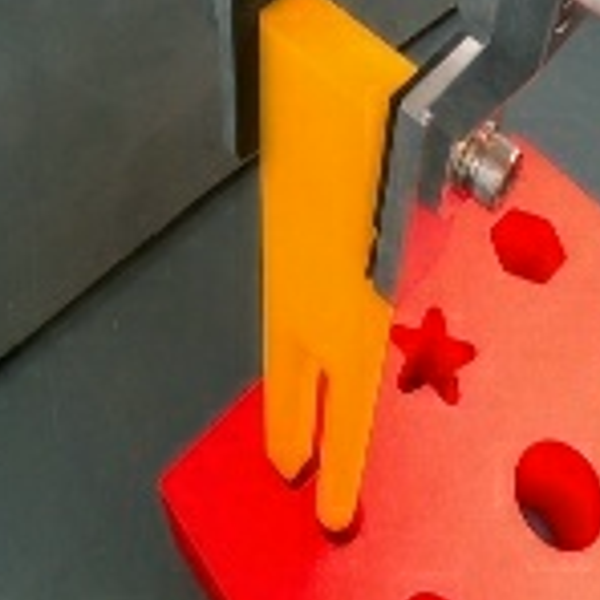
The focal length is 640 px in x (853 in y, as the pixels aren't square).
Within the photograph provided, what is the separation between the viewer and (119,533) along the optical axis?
0.291m

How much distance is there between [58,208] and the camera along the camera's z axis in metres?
0.334

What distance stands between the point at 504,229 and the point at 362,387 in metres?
0.178

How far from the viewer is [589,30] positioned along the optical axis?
1.542 feet

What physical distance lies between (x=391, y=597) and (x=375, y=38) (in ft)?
0.528

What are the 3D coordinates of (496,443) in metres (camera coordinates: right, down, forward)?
(0.081, 0.044, 0.261)

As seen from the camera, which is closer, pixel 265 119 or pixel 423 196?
pixel 423 196

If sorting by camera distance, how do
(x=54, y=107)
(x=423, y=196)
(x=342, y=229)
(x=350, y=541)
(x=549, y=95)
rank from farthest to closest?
(x=549, y=95), (x=54, y=107), (x=350, y=541), (x=342, y=229), (x=423, y=196)

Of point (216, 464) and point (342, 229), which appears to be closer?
point (342, 229)

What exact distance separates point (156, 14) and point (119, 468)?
0.185 metres

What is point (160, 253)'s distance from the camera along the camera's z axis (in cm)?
36.6

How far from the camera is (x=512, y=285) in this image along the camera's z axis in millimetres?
298

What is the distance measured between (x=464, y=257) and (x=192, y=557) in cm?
16.2

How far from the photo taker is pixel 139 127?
0.353 m

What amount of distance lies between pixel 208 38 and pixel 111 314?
0.433 ft

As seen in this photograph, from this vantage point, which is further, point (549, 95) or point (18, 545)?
point (549, 95)

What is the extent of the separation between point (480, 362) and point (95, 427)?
18.7 cm

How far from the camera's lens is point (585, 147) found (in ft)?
1.353

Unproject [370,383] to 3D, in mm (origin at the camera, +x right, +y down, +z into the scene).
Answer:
(19, 17, 175)

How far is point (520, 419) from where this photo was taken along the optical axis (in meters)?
0.267

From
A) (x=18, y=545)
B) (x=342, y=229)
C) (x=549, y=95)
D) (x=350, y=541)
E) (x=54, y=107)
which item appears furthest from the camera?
(x=549, y=95)

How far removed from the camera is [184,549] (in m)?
0.271

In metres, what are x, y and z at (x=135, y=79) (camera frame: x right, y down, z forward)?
(-0.090, -0.091, 0.349)
